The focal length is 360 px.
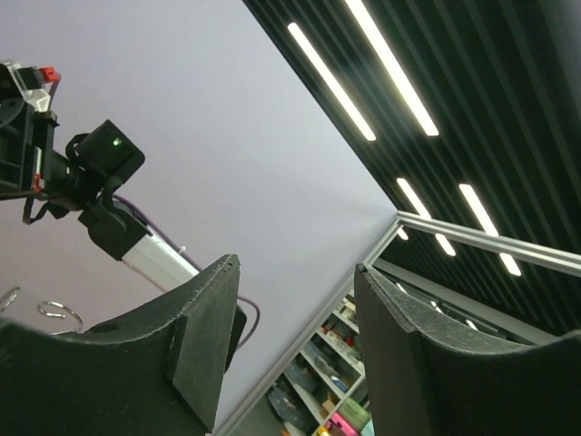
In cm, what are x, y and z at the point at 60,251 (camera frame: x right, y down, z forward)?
(-49.5, 6.3, 73.6)

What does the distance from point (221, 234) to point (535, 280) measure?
10.920 feet

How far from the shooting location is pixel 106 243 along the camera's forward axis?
456 mm

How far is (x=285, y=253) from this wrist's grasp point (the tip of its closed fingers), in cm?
81.3

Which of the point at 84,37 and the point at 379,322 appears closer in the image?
the point at 379,322

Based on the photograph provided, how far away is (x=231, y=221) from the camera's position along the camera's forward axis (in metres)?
0.875

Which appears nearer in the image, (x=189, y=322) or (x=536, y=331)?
(x=189, y=322)

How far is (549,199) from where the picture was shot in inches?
87.27

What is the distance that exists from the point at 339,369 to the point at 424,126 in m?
3.138

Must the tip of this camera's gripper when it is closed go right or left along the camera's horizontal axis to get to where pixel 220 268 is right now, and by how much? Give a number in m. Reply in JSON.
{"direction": "left", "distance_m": 0.026}

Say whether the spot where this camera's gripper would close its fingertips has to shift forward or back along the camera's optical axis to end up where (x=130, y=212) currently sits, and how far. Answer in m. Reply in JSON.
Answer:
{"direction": "forward", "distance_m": 0.328}

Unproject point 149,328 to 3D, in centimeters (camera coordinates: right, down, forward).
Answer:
(-3.0, 2.2, 7.2)

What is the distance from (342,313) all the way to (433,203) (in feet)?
6.946

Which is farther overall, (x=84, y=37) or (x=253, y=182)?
(x=253, y=182)

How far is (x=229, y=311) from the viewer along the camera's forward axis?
129 millimetres

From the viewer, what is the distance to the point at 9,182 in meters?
0.341

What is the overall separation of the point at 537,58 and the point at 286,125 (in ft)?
4.622

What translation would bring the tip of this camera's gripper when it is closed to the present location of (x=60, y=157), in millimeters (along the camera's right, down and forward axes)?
(-274, -93, 259)

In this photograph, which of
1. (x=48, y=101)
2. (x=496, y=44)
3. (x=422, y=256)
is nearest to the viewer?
(x=48, y=101)

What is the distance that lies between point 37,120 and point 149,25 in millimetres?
449

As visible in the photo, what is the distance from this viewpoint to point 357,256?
1.064m

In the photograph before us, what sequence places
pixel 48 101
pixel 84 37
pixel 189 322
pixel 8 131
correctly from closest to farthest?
pixel 189 322, pixel 8 131, pixel 48 101, pixel 84 37

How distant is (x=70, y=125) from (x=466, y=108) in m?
2.083

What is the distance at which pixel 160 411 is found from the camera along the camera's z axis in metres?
0.070

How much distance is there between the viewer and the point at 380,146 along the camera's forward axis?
3209 mm

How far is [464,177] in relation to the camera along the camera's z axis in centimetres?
265.3

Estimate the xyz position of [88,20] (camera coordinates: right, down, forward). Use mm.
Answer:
(-399, -385, 672)
